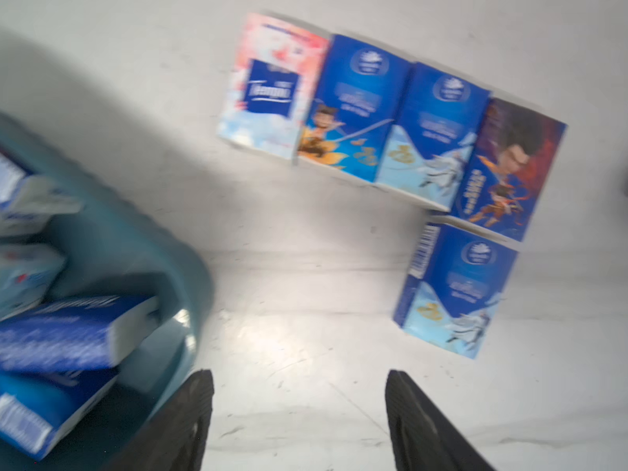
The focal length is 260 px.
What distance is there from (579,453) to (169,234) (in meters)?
0.360

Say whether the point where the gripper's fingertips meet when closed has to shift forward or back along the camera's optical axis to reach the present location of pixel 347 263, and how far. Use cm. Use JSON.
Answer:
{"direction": "forward", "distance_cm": 10.7}

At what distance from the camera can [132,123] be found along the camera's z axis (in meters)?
0.186

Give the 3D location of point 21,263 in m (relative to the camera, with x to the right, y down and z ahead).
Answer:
(-0.186, 0.017, 0.157)

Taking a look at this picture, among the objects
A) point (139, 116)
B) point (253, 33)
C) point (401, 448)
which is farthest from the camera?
point (139, 116)

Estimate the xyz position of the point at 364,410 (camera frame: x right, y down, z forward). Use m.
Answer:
(0.040, 0.129, 0.211)

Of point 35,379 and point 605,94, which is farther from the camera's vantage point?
point 605,94

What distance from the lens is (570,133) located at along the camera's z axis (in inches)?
7.99

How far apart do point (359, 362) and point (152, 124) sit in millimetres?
228

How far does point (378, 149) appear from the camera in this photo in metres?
0.169

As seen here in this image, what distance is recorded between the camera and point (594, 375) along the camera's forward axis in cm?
21.7

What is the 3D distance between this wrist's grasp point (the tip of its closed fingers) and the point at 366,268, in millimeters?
119

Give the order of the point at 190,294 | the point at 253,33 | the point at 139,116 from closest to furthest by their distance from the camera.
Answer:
the point at 190,294 < the point at 253,33 < the point at 139,116

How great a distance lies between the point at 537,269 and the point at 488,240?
0.069m

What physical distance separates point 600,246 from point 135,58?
1.203ft

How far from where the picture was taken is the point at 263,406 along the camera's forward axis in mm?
207

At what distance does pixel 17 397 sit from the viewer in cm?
14.6

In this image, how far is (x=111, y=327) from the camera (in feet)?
0.475

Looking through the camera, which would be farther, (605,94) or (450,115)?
(605,94)

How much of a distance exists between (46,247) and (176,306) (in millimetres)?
100

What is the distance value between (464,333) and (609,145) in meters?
0.171

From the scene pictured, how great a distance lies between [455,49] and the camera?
0.637ft

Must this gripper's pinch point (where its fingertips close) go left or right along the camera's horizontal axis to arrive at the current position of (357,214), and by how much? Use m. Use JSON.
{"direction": "right", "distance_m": 0.036}

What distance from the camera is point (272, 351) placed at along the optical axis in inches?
8.02

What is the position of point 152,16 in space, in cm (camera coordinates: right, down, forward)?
(-11.5, -14.5, 18.1)

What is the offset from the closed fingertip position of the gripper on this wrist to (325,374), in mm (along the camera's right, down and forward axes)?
(13, 51, 112)

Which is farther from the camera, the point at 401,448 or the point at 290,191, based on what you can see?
the point at 290,191
